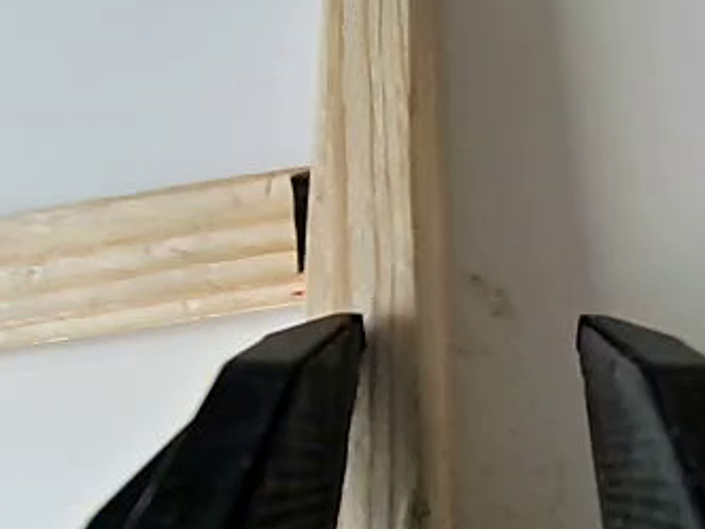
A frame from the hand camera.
Input: Which is further into the scene, the spot at (332,60) or the side crossbar at (52,270)?
Output: The side crossbar at (52,270).
Input: Quick one: depth of the spot at (376,90)? Don't use digits.
Output: Thirteen centimetres.
Input: What's the as-the-crow-flies distance from the side crossbar at (52,270) to the spot at (606,126)? Don't use digits.
Output: Thirteen centimetres.
Input: Estimate how far from the lens the spot at (606,126) is. Don't use digits.
Output: Fifteen centimetres.
